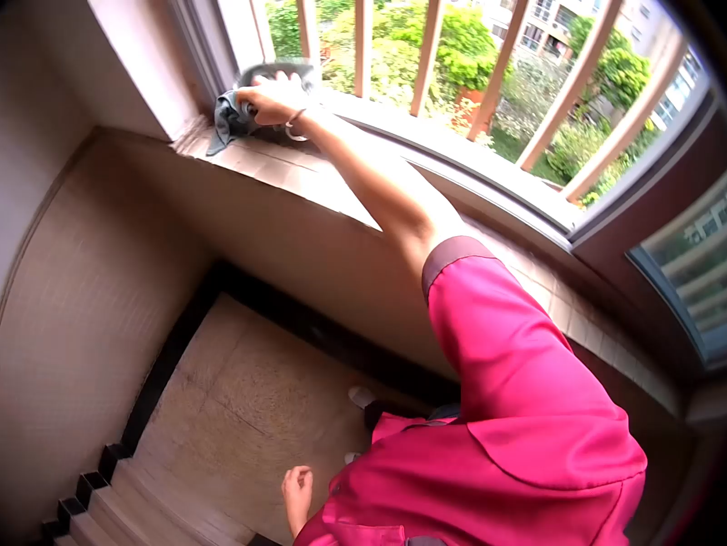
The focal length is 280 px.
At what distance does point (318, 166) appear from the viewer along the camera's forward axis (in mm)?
402

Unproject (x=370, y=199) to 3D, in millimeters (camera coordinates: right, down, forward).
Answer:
(7, -73, 270)

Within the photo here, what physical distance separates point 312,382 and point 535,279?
1076mm

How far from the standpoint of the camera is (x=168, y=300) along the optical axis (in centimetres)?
109.4

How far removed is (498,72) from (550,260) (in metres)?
0.300

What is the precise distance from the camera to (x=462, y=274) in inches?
7.44

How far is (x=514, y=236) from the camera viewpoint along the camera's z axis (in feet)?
1.213

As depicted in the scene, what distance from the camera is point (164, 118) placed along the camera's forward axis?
0.334 meters

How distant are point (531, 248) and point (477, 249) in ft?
0.767

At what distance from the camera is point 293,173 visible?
395mm

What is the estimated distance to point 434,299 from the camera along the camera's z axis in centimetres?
20.0

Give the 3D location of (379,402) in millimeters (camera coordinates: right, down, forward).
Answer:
(81, 580, 1162)

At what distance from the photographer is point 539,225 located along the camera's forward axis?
353mm

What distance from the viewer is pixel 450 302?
0.188 m

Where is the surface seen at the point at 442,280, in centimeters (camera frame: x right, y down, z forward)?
(5.8, 0.5, 19.7)
